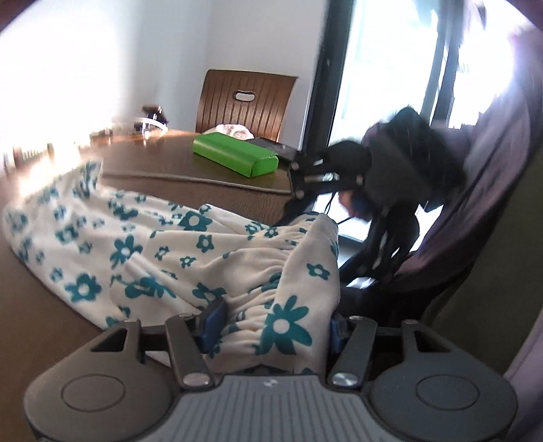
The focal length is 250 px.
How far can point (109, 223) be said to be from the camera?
218 mm

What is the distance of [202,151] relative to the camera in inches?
16.57

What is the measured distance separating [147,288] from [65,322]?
7.8 centimetres

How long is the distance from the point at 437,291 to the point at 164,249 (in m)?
0.287

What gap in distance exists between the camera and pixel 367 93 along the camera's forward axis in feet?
3.464

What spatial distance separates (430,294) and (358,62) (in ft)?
4.080

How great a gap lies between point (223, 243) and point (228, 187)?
169 mm

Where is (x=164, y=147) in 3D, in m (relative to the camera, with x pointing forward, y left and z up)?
(0.460, 0.220, 0.204)

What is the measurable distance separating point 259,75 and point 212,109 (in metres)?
0.238

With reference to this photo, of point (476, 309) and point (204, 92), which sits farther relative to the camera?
point (204, 92)

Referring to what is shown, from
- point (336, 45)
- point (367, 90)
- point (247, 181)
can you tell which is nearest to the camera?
point (247, 181)

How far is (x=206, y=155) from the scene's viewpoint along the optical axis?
16.44 inches

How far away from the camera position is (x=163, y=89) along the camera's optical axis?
906 mm

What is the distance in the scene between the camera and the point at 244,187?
13.53 inches

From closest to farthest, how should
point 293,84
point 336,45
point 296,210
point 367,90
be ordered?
1. point 296,210
2. point 293,84
3. point 336,45
4. point 367,90

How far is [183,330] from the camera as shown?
0.092 meters

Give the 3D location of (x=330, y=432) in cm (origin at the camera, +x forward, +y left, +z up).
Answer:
(4.1, -1.2, -3.9)

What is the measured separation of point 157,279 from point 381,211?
8.27 inches

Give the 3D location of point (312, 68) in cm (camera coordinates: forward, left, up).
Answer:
(97.7, -19.5, 84.9)

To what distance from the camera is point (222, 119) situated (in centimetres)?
91.7

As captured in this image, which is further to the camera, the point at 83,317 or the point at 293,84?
the point at 293,84

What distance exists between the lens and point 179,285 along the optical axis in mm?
168
